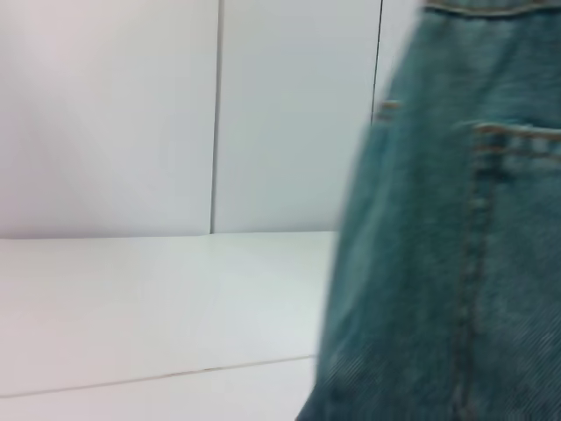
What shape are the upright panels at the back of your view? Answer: Flat and rectangular
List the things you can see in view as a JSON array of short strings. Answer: ["blue denim garment", "white panels", "white flat surface"]
Give me the depth of point (252,160). Answer: Roughly 109.5 cm
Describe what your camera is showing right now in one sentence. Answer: A blurry piece of blue denim clothing with brownish stitching fills the right side, in front of a white flat surface and pale upright panels.
